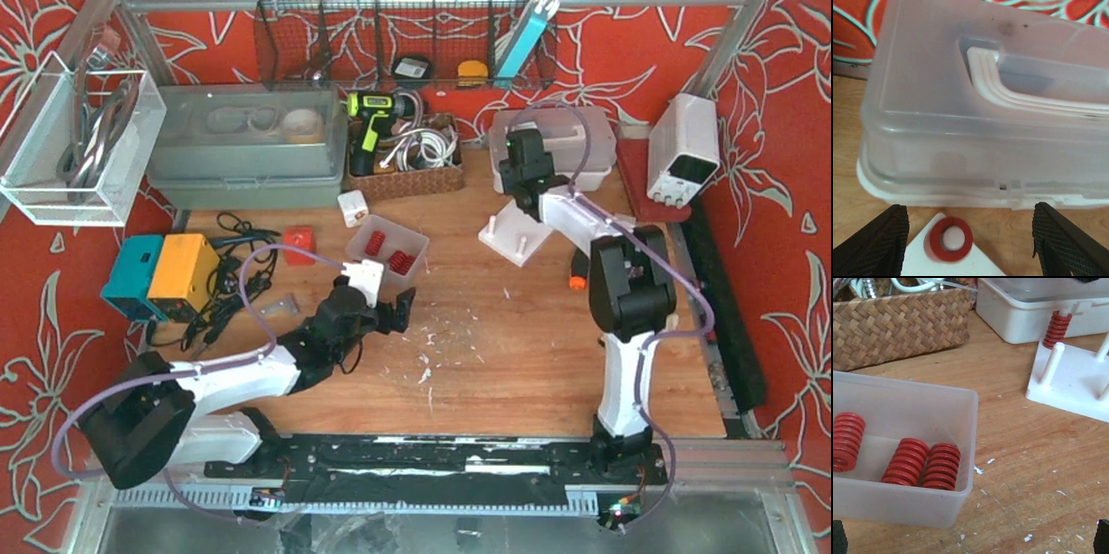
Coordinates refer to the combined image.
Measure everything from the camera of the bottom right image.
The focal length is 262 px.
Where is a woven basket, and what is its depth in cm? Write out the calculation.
Location: (869, 325)
Endpoints: (859, 299), (867, 366)
Span in the image = √((867 - 859)² + (366 - 299)²) = 67 px
True span ≈ 8.0 cm
Distance = focal length × true span / span in the image = 262 × 8.0 / 67 = 31.3 cm
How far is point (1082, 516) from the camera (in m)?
0.242
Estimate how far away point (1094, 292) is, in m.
0.428
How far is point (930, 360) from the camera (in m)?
0.383
